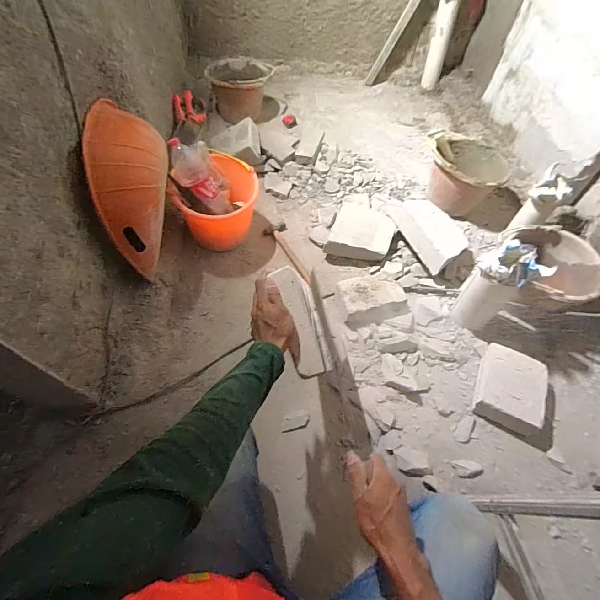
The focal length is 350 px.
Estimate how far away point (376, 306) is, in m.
1.05
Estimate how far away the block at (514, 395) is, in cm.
94.0
